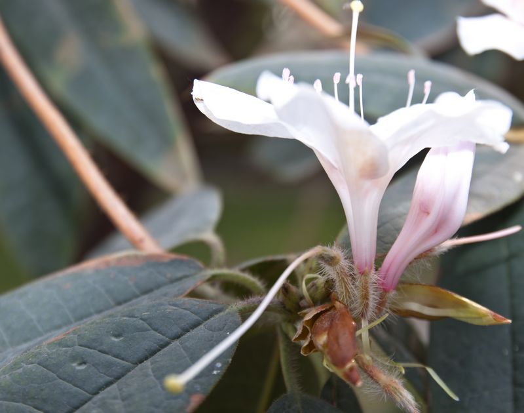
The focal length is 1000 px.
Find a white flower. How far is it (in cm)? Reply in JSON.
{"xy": [355, 137], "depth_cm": 14.7}
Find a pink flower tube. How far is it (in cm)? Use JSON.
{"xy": [431, 208], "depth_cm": 16.1}
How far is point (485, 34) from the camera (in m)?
0.198
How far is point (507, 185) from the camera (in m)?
0.200
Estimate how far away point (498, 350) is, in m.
0.184
